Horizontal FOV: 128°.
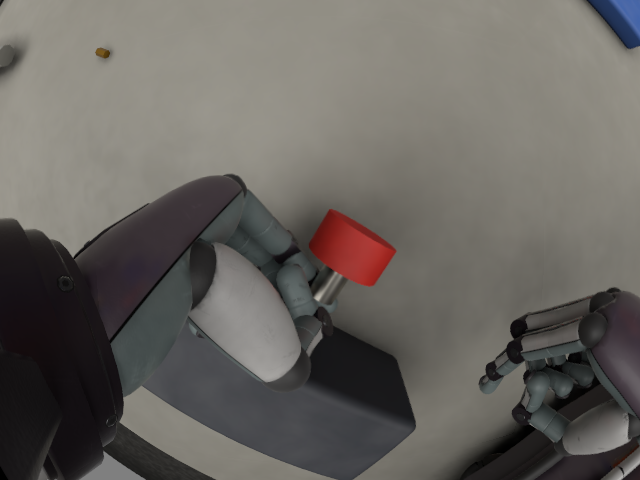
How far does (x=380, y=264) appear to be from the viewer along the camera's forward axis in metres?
0.157

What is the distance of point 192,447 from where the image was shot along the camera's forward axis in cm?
30.0

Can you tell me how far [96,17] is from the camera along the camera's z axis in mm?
190

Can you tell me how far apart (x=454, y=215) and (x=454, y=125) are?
7.6cm

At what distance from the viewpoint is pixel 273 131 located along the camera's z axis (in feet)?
0.703

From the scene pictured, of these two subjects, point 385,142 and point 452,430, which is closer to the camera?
point 385,142

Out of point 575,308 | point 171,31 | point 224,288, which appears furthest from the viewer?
point 171,31

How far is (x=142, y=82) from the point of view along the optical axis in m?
0.208

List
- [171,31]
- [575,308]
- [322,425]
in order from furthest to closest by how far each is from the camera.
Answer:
[171,31] > [322,425] > [575,308]

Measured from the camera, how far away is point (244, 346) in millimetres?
85

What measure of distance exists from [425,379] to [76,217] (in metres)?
0.417

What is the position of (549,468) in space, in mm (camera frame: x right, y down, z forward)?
(257, 256, 170)

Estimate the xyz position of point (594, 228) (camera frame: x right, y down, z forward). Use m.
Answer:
(0.303, -0.013, 0.212)

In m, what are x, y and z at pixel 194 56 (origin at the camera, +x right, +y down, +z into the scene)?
(-0.112, -0.164, 0.202)

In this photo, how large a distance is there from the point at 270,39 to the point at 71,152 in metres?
0.249

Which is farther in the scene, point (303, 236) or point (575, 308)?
point (303, 236)

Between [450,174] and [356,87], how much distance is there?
0.104m

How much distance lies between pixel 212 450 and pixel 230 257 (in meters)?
0.373

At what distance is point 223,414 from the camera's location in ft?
0.528

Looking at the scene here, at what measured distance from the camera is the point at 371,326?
244 mm

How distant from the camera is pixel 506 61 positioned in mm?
187

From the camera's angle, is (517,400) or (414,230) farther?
(517,400)

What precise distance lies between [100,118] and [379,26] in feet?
0.933
